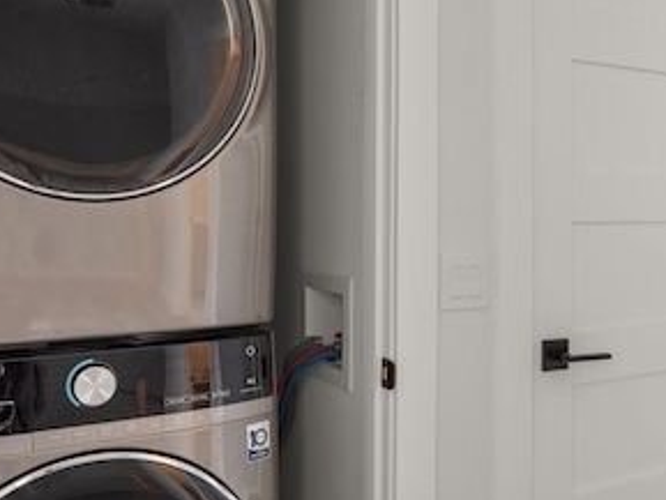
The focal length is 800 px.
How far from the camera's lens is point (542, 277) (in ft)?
5.61

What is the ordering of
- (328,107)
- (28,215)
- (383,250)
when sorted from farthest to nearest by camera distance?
1. (328,107)
2. (383,250)
3. (28,215)

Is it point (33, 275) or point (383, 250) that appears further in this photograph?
point (383, 250)

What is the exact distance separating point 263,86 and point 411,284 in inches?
17.3

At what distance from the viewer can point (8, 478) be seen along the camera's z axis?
1196 mm

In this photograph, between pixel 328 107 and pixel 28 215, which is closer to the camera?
pixel 28 215

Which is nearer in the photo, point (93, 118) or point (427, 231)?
point (93, 118)

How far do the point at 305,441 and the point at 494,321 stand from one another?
0.56 metres

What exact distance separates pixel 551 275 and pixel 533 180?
0.21 metres

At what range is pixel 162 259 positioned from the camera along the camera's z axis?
1313mm

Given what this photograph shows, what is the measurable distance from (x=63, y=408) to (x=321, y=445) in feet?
2.25

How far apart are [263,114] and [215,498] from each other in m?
0.66

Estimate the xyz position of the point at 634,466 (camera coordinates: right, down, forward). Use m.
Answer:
(0.73, 0.52, 1.83)

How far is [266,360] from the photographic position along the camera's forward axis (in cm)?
143

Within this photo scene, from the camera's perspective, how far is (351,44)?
164 cm

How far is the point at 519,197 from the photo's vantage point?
1651 mm

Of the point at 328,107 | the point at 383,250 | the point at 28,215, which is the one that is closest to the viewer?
the point at 28,215

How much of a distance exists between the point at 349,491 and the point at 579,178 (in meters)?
0.86

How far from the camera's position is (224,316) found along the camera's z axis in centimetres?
137

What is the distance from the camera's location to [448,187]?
1.55 m

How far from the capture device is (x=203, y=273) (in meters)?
1.35

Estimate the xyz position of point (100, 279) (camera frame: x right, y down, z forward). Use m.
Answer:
(-0.36, 0.05, 1.27)

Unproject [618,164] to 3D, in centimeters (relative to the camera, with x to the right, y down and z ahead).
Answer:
(67, -20, 182)
